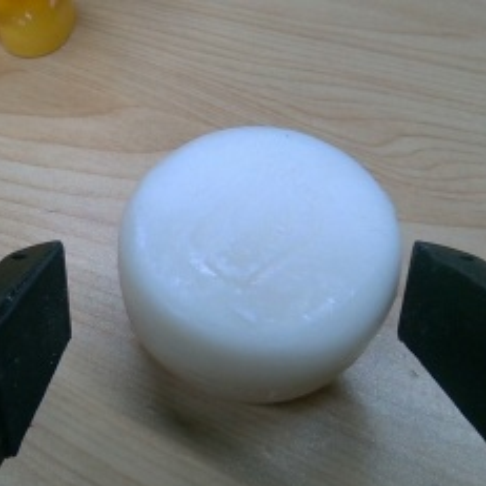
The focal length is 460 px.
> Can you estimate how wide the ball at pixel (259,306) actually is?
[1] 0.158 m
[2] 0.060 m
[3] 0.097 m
2
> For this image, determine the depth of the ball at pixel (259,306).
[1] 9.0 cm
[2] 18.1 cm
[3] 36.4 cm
1
